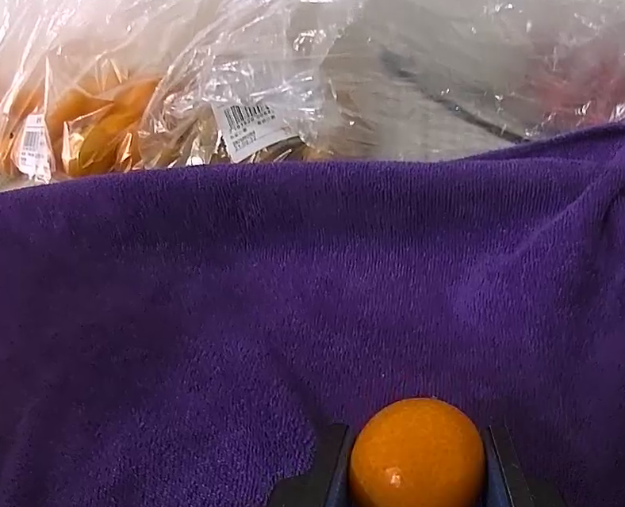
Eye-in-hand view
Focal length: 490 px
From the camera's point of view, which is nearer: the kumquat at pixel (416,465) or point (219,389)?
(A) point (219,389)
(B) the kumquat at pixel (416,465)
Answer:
B
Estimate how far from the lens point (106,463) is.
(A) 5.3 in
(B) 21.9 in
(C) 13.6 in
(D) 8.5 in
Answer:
A
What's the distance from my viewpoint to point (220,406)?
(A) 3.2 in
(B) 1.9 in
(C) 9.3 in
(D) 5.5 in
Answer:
D
